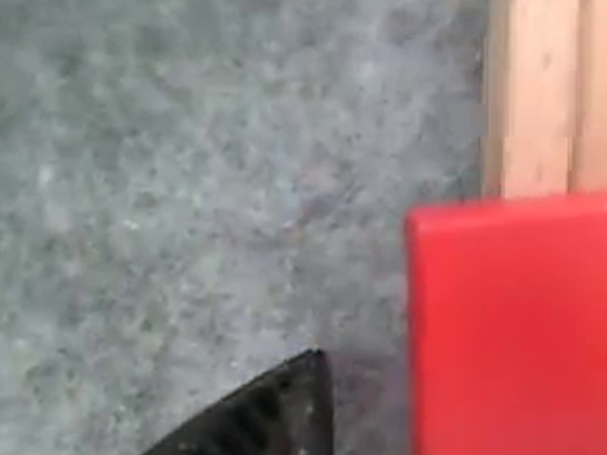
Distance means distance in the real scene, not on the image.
The spot at x=61, y=134 from the spot at x=256, y=304, distance? Tell me briefly.
Just about 1.4 inches.
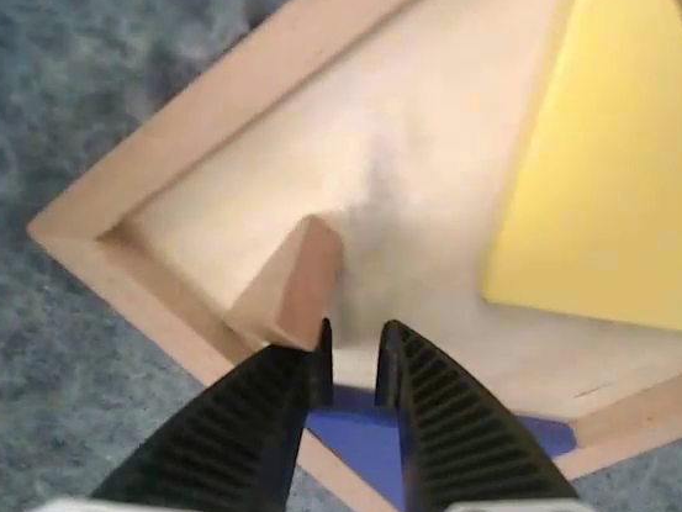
The spot at x=218, y=247 from the large yellow triangle near x=620, y=190, distance? Tell me briefly.
Just about 3.0 inches.
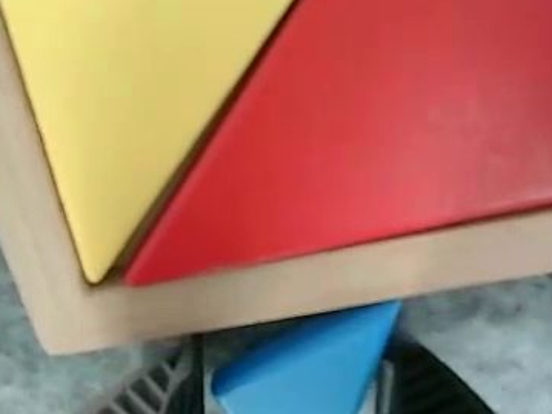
The spot at x=497, y=59 from the square wooden tray near x=297, y=287, distance? Tell me briefly.
Just about 1.7 inches.
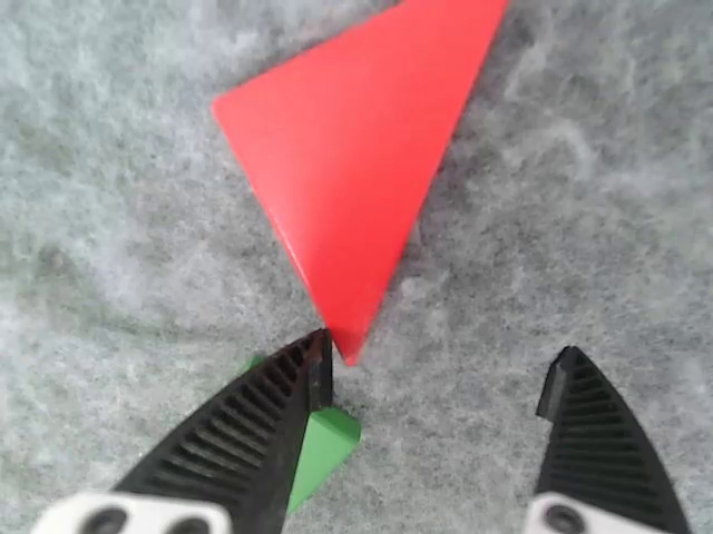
The red triangle near x=357, y=167 from the spot at x=402, y=405, distance? Tell me briefly.
Just about 2.7 inches.
